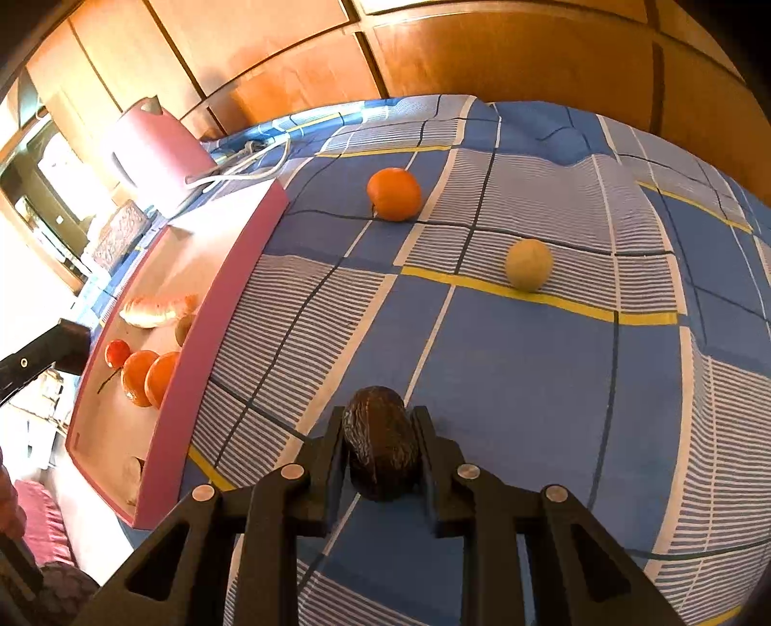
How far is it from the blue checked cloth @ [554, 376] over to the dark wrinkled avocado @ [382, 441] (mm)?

83 mm.

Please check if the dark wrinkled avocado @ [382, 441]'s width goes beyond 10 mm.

Yes.

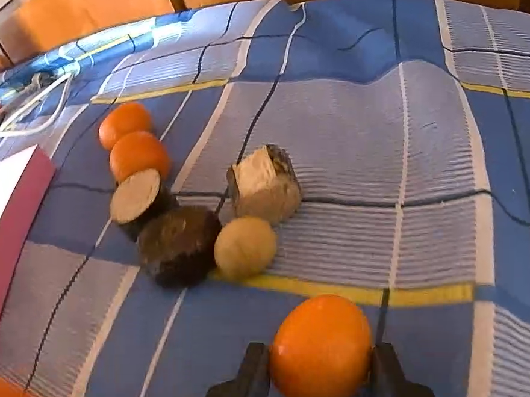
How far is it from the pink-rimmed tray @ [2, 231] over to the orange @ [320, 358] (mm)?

238 mm.

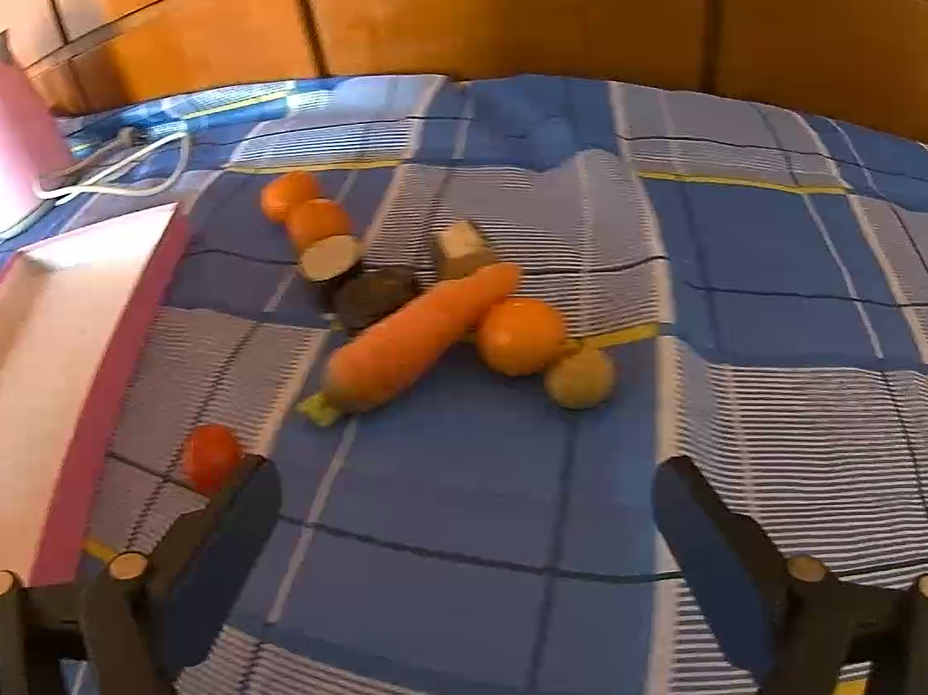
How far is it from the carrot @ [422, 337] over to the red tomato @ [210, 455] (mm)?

103 mm.

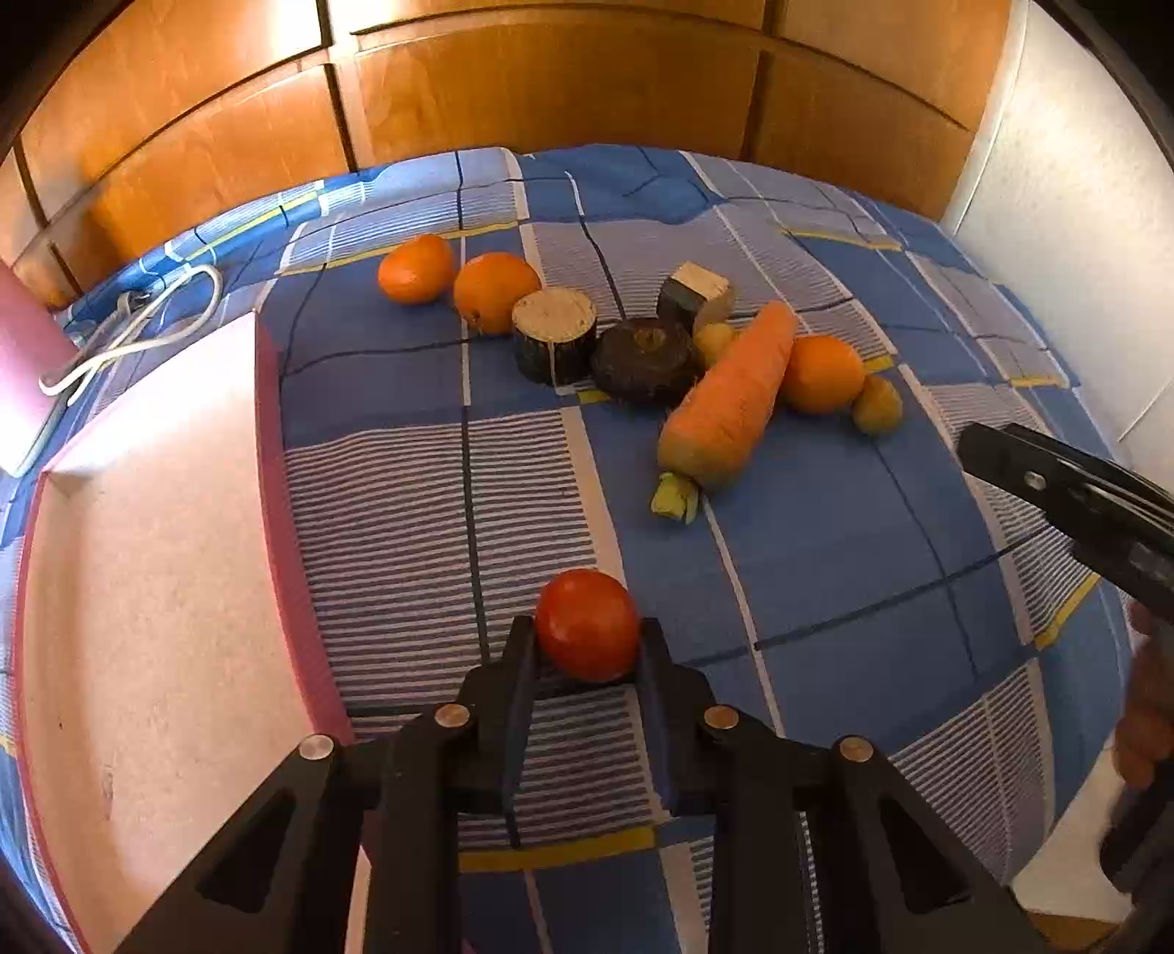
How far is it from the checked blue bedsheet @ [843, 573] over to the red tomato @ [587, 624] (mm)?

97 mm.

